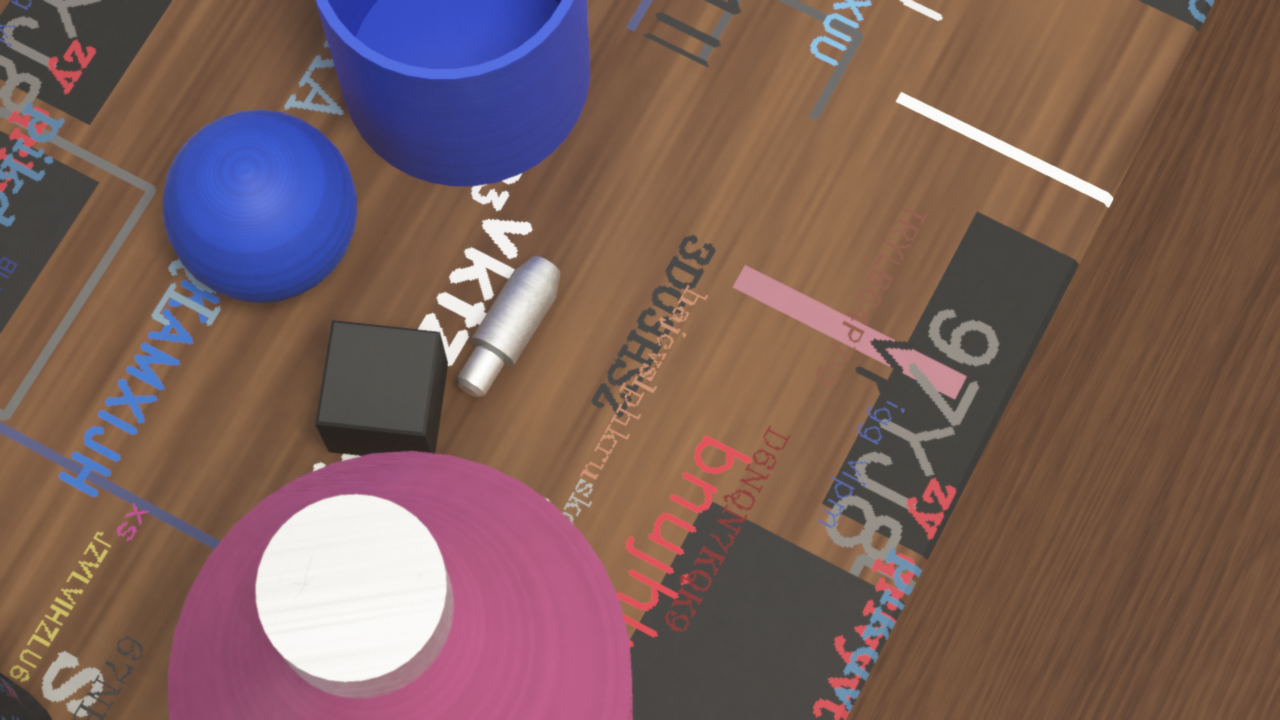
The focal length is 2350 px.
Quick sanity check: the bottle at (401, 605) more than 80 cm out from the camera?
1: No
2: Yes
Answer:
1
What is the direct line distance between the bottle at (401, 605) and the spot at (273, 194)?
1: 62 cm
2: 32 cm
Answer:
2
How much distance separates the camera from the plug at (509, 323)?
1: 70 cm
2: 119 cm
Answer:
1
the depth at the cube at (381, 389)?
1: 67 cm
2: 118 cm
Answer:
1
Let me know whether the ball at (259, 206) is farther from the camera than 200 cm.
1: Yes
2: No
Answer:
2
